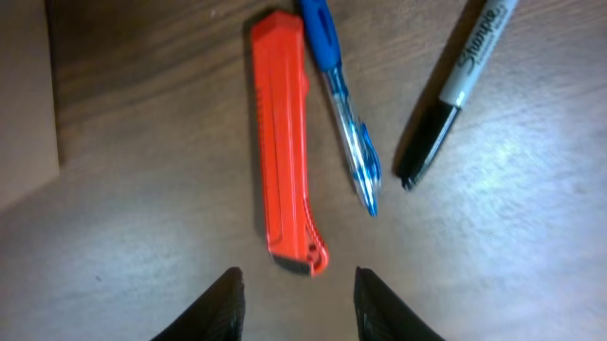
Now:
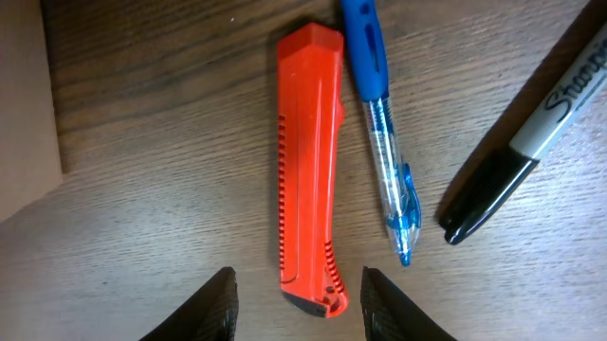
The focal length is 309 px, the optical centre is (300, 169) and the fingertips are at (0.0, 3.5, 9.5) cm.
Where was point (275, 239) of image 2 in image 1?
[259, 209]
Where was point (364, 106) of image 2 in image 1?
[323, 74]
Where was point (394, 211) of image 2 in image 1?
[357, 166]
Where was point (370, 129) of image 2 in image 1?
[330, 94]
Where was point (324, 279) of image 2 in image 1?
[306, 238]
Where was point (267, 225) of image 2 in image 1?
[252, 197]
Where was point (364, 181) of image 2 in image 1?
[331, 144]
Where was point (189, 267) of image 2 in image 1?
[181, 249]
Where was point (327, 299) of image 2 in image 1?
[310, 257]
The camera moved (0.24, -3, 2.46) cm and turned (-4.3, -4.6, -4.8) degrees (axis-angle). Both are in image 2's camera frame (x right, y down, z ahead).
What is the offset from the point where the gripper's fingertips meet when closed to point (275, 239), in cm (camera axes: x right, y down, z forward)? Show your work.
In image 1: (259, 209)
Lens distortion: small
Corrected for the turn = (259, 209) rotated by (4.3, 4.6, 4.8) degrees = (282, 183)
Disparity in y = 183 - 239 = -56 px
Pixels from centre = 183 - 169 = 14 px
Depth = (focal length * move down - pixels from centre * move ahead) / disparity = (309 * (-3) - 14 * 2.46) / (-56) = (-927 - 34.44) / (-56) = -961.44 / (-56) = 17.2 cm
Right of the camera = (x - centre x) * depth / focal length = (275 - 300) * 17.2 / 309 = -1.4 cm
Down from the camera = (y - centre y) * depth / focal length = (239 - 169) * 17.2 / 309 = 3.9 cm
From the fingertips = (right, down, depth) - fingertips = (-1.4, 3.9, 17.2) - (0.0, 3.5, 9.5) = (-1.4, 0.4, 7.7) cm
Would closing now pinch that exact spot? no
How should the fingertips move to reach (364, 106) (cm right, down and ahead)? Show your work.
In image 1: (323, 74)
Lens distortion: small
Corrected for the turn = (323, 74) rotated by (4.3, 4.6, 4.8) degrees = (358, 50)
Disparity in y = 50 - 106 = -56 px
Pixels from centre = 50 - 169 = -119 px
Depth = (focal length * move down - pixels from centre * move ahead) / disparity = (309 * (-3) - (-119) * 2.46) / (-56) = (-927 - (-292.74)) / (-56) = -634.26 / (-56) = 11.3 cm
Right of the camera = (x - centre x) * depth / focal length = (364 - 300) * 11.3 / 309 = 2.3 cm
Down from the camera = (y - centre y) * depth / focal length = (106 - 169) * 11.3 / 309 = -2.3 cm
From the fingertips = (right, down, depth) - fingertips = (2.3, -2.3, 11.3) - (0.0, 3.5, 9.5) = (2.3, -5.8, 1.8) cm
Would closing now pinch that exact spot? no
